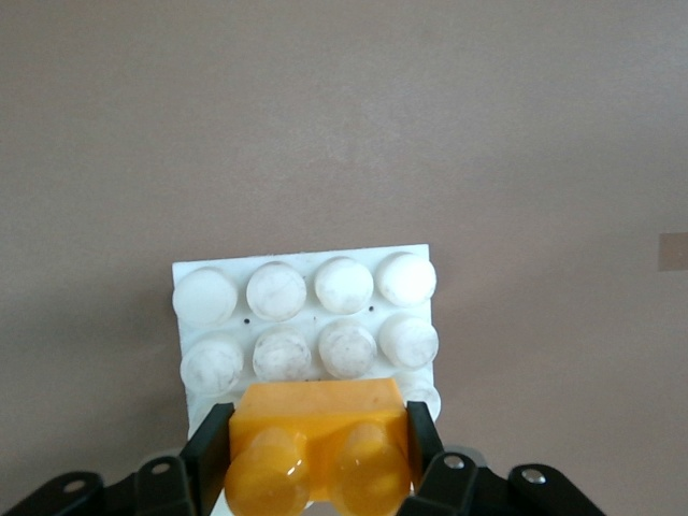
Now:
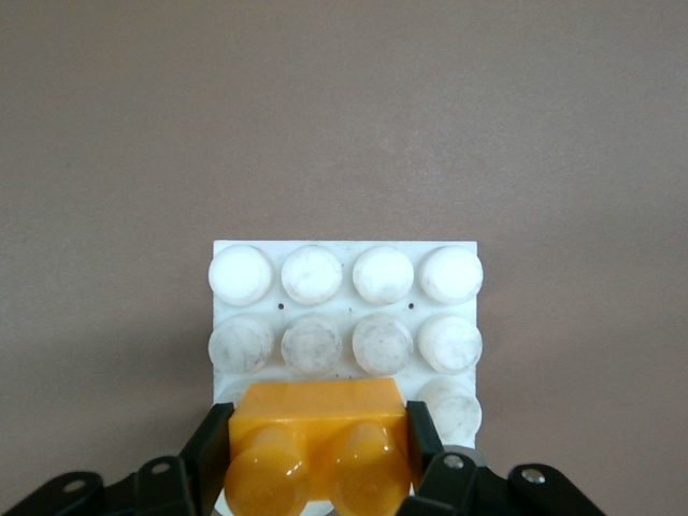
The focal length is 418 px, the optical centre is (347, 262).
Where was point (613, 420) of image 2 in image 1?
[548, 388]
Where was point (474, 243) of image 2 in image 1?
[426, 246]
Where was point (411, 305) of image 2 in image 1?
[371, 308]
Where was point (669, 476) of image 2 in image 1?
[590, 426]
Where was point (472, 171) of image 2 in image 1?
[420, 176]
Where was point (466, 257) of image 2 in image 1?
[420, 263]
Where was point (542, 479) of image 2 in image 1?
on the gripper
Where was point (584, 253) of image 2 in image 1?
[521, 245]
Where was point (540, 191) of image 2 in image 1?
[482, 192]
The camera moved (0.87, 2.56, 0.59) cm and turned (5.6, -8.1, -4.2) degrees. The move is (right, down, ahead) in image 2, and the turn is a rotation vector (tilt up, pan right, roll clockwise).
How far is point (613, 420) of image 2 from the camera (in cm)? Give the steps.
Same point in image 1: (548, 388)
Lens distortion: small
Without the rotation = (548, 388) rotated by (-5.6, 8.1, 4.2) degrees = (624, 466)
Parallax in y = 466 − 420 = 46 px
Pixels from centre = 466 − 262 = 204 px
Depth = (focal length × move down − pixels from centre × move ahead) ÷ parallax = (418 × 2.56 − 204 × 0.59) ÷ 46 = (1070.08 − 120.36) ÷ 46 = 949.72 ÷ 46 = 20.6 cm
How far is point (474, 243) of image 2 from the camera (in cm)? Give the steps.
Same point in image 1: (426, 246)
Lens distortion: small
Without the rotation = (426, 246) rotated by (-5.6, 8.1, 4.2) degrees = (489, 295)
Parallax in y = 295 − 243 = 52 px
Pixels from centre = 295 − 262 = 33 px
Depth = (focal length × move down − pixels from centre × move ahead) ÷ parallax = (418 × 2.56 − 33 × 0.59) ÷ 52 = (1070.08 − 19.47) ÷ 52 = 1050.61 ÷ 52 = 20.2 cm
